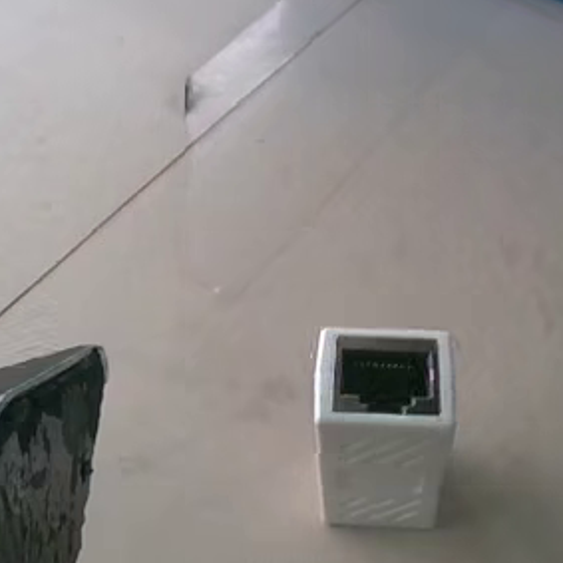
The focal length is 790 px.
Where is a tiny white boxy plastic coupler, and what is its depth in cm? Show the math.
Position in the image: (378, 428)
Edge pixels: (315, 427), (454, 427)
Apparent span = 454 - 315 = 139 px
True span: about 2.0 cm
Distance = focal length * true span / apparent span = 790 * 2.0 / 139 = 11.4 cm
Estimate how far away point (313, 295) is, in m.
0.180
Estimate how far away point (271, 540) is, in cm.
14.1
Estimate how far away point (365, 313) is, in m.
0.176
